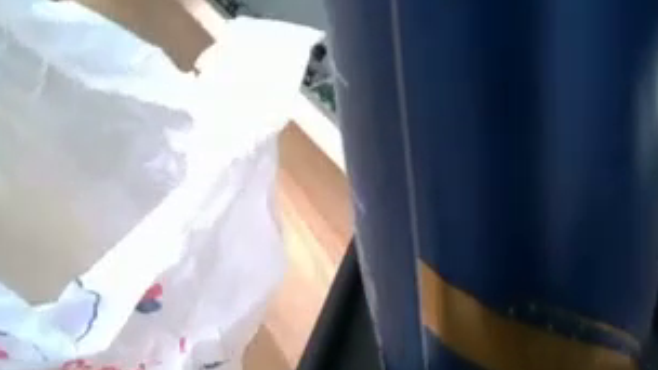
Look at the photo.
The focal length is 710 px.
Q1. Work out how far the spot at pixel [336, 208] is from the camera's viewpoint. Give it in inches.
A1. 23.8 in

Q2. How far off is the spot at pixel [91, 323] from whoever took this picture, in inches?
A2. 10.4 in

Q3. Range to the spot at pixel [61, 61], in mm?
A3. 431 mm

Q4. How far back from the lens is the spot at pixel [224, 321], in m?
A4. 0.313 m

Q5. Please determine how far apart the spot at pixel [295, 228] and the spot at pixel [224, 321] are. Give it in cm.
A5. 31.0 cm

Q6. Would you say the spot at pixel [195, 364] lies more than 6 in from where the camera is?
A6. yep

